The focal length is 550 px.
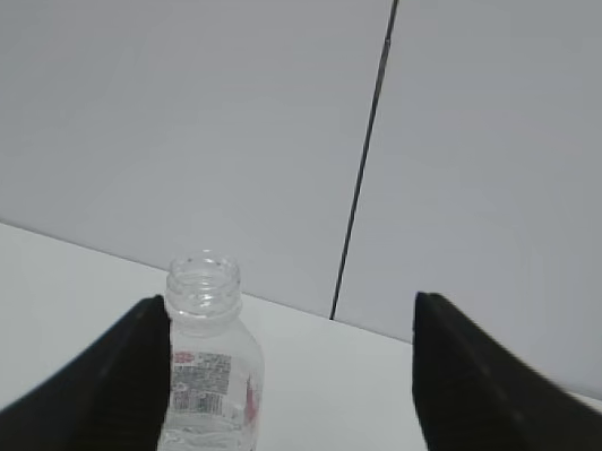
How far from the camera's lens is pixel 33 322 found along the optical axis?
0.502 m

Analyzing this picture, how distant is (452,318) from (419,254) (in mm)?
394

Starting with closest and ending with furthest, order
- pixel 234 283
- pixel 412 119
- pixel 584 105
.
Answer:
pixel 234 283
pixel 584 105
pixel 412 119

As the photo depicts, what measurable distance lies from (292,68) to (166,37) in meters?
0.113

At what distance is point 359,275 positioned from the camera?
52.1cm

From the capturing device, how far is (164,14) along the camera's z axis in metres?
0.457

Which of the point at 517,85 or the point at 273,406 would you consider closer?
the point at 517,85

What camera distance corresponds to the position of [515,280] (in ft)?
1.559

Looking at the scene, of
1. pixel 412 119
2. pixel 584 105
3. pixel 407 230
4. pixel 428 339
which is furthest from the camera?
pixel 407 230

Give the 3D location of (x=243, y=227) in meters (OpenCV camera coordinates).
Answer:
(-0.055, 0.002, 0.536)

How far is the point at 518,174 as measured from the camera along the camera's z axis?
16.99 inches

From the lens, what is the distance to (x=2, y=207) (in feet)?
2.053

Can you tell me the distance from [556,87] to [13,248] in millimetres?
538

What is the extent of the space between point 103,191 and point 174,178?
9.0cm

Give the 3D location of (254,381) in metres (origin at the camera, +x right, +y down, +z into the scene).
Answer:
(-0.021, 0.070, 0.251)

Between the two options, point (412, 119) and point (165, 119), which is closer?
point (412, 119)

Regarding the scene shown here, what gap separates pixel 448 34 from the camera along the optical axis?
399mm

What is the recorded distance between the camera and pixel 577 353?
1.609 ft

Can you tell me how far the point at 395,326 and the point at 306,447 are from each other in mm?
159

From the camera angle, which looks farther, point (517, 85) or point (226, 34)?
point (226, 34)

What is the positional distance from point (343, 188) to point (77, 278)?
0.288 meters

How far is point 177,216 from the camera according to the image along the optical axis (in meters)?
0.555

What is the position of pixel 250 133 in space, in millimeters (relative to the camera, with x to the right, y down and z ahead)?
(-44, -81, 486)
